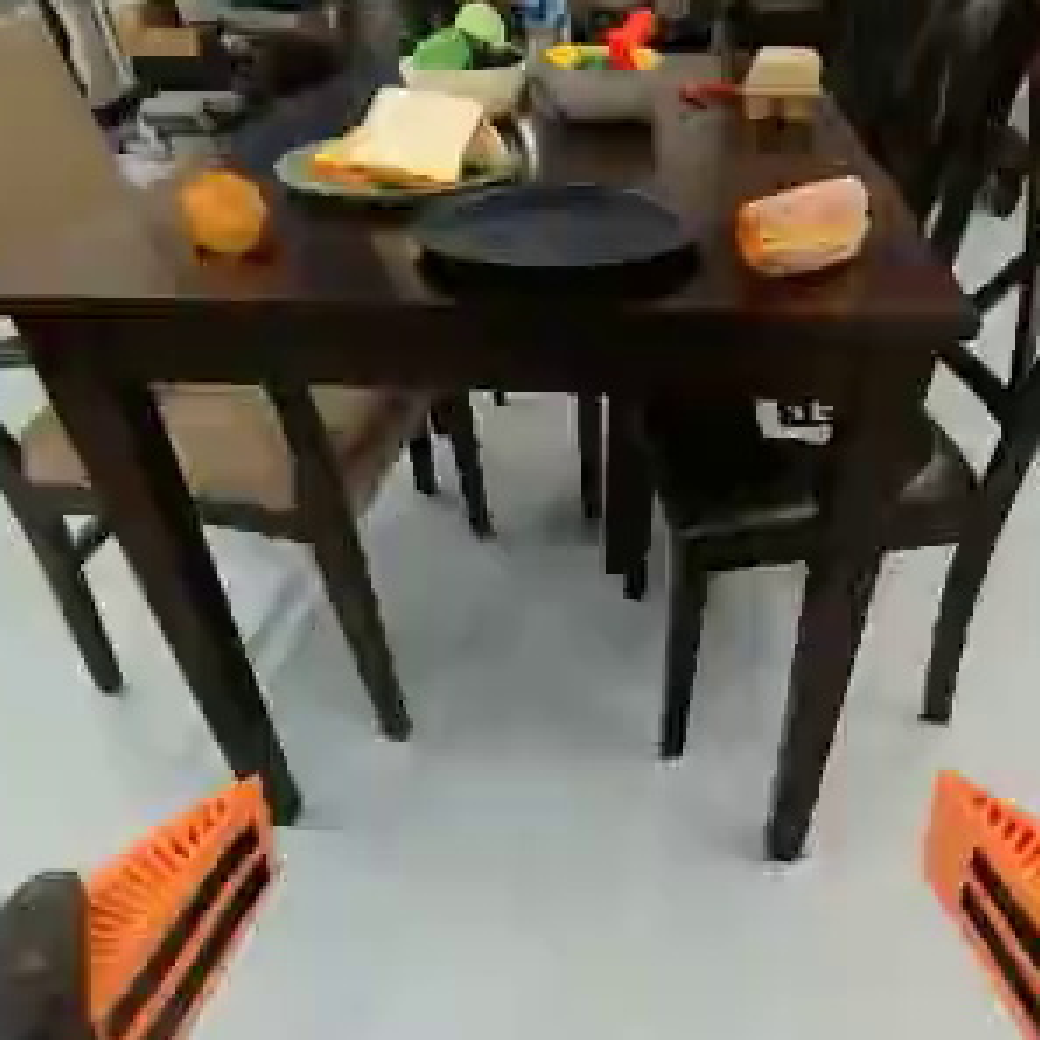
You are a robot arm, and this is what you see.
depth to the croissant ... 633 mm
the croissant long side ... 107 mm
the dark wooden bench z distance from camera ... 663 mm
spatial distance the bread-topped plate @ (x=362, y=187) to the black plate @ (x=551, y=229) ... 234 mm
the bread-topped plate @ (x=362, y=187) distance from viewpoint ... 841 mm
